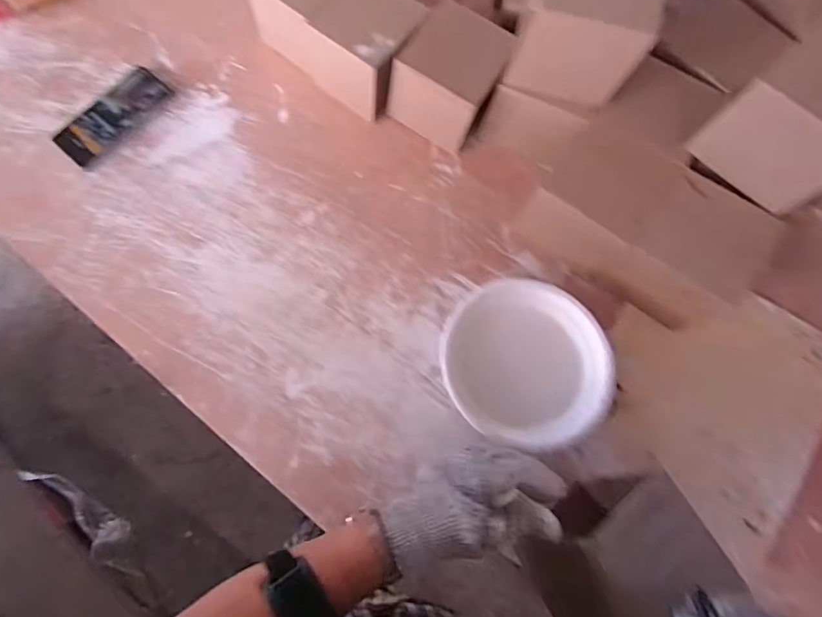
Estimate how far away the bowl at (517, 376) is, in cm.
53.0
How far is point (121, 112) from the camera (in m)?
0.662
